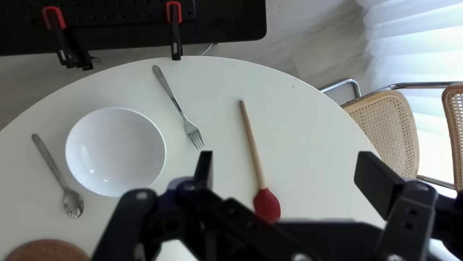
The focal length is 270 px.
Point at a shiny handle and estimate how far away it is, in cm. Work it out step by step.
Position in the image: (37, 140)
Edges: (33, 133), (66, 189)
Apparent size = sqrt((66 - 33)**2 + (189 - 133)**2) = 65 px
True size ~ 12.7 cm
Distance = focal length * true size / apparent size = 270 * 12.7 / 65 = 52.8 cm
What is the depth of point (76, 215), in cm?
56.3
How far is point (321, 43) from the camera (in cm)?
156.7
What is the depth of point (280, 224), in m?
0.09
